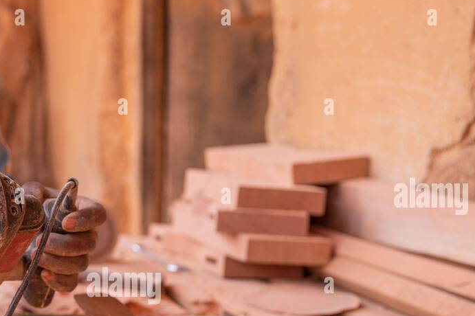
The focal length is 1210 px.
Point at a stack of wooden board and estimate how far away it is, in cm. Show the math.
Position in the image: (254, 209)
Opposite edges: (159, 244), (367, 170)
Size in the image = sqrt((367 - 159)^2 + (244 - 170)^2) = 221 px
True size ≈ 43.0 cm
Depth = focal length * true size / size in the image = 1210 * 43.0 / 221 = 235.4 cm
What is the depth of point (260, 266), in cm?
236.8
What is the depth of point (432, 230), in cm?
206.4
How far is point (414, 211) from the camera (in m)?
2.12
